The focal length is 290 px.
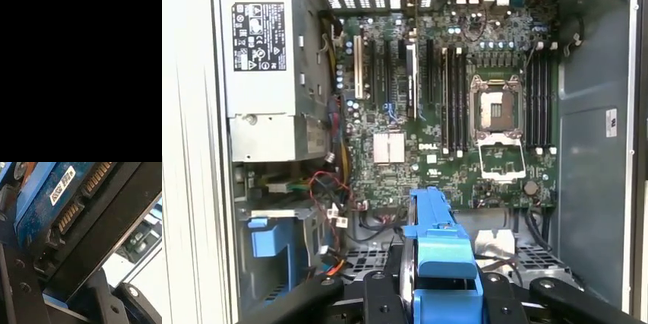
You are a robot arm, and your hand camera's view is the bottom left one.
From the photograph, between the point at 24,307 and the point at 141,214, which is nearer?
the point at 24,307

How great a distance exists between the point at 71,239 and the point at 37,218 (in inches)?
0.77

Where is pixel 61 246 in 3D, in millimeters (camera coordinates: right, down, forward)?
(-7, 1, 102)

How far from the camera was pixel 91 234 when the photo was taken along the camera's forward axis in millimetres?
98

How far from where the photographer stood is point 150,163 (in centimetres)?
8.8

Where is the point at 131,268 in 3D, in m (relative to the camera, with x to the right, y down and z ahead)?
(0.059, 0.030, 0.364)

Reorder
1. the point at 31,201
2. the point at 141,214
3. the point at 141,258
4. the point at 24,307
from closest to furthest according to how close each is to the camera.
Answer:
the point at 24,307, the point at 141,214, the point at 31,201, the point at 141,258

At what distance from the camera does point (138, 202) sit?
92 millimetres

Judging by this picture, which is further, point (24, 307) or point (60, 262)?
point (60, 262)

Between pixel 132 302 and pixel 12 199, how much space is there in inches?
2.82

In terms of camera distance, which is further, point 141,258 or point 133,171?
point 141,258

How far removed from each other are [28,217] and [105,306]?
47 millimetres

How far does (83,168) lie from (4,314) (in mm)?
54

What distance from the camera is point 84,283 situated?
110 millimetres

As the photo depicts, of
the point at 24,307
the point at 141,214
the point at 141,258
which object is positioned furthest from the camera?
the point at 141,258

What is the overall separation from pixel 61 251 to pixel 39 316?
0.105 feet

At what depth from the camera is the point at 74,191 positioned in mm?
97

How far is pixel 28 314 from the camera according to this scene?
0.072 metres

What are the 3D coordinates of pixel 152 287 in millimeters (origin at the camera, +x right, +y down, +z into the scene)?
(140, 88, 618)

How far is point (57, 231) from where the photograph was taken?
0.103m

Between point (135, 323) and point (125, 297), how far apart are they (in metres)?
0.010

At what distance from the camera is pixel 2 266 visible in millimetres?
82

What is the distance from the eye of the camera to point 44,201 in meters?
0.111
